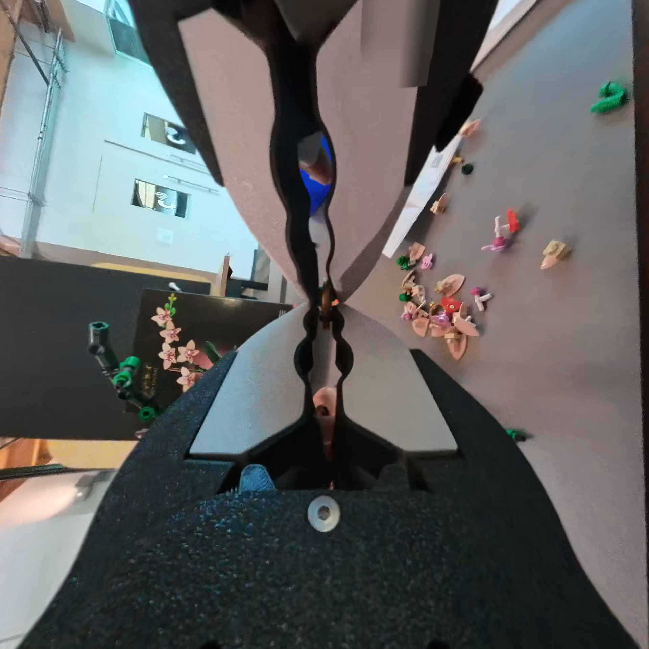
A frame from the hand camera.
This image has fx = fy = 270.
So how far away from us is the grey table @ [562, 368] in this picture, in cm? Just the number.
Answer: 14.4
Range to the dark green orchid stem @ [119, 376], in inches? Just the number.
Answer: 6.9
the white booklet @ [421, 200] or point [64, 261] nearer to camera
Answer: white booklet @ [421, 200]
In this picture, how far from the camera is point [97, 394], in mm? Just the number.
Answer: 451
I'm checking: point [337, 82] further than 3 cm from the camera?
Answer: Yes.
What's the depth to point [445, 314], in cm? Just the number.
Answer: 20.6
